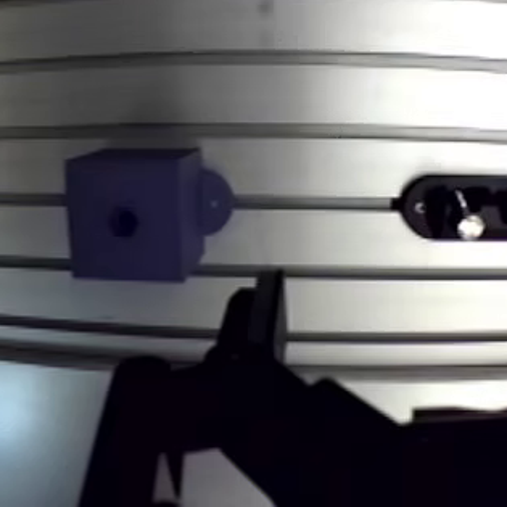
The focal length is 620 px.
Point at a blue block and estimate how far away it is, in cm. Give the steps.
Location: (145, 201)
Edges: (149, 150), (149, 280)
Size in pixels = 280 − 150 = 130 px
Physical size ≈ 7.9 cm
Distance from the camera = focal length × physical size / size in pixels = 620 × 7.9 / 130 = 37.7 cm
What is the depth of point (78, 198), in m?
0.355
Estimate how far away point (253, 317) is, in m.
0.138
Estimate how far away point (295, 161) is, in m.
0.422
